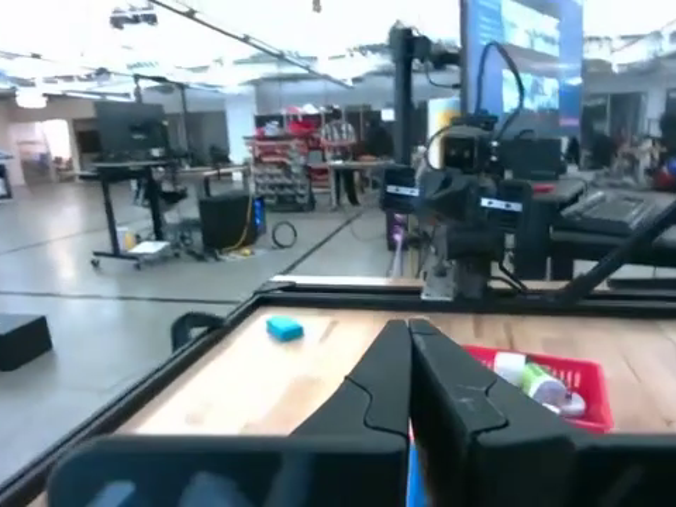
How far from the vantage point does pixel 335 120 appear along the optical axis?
5.11m

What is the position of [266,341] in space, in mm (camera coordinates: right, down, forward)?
(-100, 125, 654)

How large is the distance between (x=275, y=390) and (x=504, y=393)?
48.7 centimetres

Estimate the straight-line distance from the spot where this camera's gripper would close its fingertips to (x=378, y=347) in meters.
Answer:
0.02

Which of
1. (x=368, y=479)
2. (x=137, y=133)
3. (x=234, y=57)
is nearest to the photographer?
(x=368, y=479)

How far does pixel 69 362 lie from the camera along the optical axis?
2.44 m

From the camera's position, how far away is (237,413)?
1.593 ft

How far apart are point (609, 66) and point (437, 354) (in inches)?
199.86

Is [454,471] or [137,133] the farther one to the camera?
[137,133]

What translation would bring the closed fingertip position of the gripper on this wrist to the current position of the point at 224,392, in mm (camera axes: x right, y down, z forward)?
(-146, 139, 420)

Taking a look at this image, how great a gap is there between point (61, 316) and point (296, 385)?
310.4 cm

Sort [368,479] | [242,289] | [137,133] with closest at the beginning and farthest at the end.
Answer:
[368,479] < [242,289] < [137,133]

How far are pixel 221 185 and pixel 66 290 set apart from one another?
207.3cm

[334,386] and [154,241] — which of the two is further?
[154,241]

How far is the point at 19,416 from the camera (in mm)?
1987

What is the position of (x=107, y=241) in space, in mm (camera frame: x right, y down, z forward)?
(-2343, -122, 4785)

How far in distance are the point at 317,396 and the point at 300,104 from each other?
498.8 cm

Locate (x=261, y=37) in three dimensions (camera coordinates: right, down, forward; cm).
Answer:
(-82.1, -232.7, 496.6)

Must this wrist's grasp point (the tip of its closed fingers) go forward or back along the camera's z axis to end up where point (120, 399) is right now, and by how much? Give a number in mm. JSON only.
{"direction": "forward", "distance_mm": 389}

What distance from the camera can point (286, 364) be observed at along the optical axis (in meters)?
0.59

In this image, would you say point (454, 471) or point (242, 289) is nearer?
point (454, 471)

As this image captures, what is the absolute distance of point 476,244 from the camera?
0.69m

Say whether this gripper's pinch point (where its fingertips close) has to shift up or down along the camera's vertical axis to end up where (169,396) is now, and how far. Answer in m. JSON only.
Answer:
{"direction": "down", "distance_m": 0.142}

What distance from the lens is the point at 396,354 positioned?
8.4cm

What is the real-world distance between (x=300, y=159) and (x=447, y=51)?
4125 mm

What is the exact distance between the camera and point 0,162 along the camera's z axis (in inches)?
206.17

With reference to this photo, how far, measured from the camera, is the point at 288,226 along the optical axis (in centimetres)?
504.0
